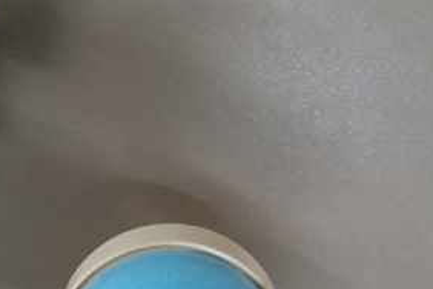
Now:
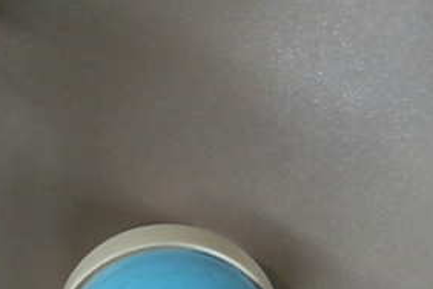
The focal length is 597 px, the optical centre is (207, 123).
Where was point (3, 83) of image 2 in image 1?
[44, 113]
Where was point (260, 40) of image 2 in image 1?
[246, 75]
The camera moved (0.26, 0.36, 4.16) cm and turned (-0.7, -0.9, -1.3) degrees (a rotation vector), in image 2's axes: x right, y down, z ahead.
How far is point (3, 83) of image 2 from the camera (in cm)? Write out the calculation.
Same point in image 1: (44, 113)
Lens distortion: small
Without the rotation = (44, 113) rotated by (0.7, 0.9, 1.3) degrees = (54, 102)
Parallax in x = 54 - 3 = 51 px
Pixels from centre = 54 - 207 = -153 px
Depth = (focal length × move right - pixels from centre × move ahead) / parallax = (597 × 0.26 - (-153) × 4.16) / 51 = (155.22 - (-636.48)) / 51 = 791.7 / 51 = 15.5 cm
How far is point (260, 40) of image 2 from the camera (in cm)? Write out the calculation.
Same point in image 1: (246, 75)
Lens distortion: small
Without the rotation = (246, 75) rotated by (0.7, 0.9, 1.3) degrees = (257, 69)
Parallax in y = 69 - 40 = 29 px
Pixels from centre = 69 - 123 = -54 px
Depth = (focal length × move down - pixels from centre × move ahead) / parallax = (597 × 0.36 - (-54) × 4.16) / 29 = (214.92 - (-224.64)) / 29 = 439.56 / 29 = 15.2 cm
